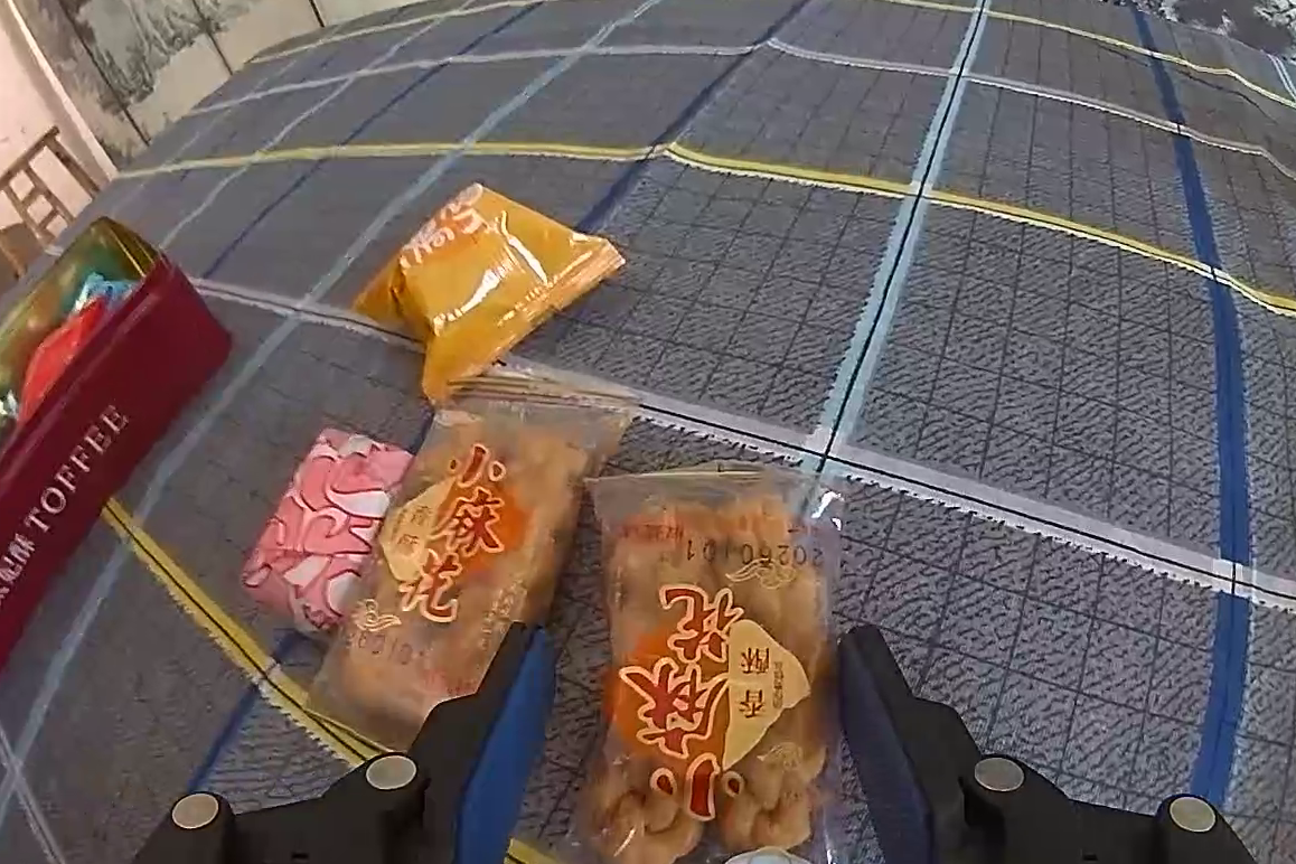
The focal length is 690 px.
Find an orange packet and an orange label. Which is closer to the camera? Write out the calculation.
Orange packet: pixel (486, 270), depth ~ 18.2 cm
Orange label: pixel (710, 684), depth ~ 11.3 cm
Depths: 11.3 < 18.2
Closer: orange label
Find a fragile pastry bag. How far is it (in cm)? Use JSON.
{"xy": [703, 841], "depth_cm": 10.3}
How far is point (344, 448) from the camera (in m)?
0.155
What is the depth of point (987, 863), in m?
0.062
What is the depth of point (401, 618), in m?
0.132
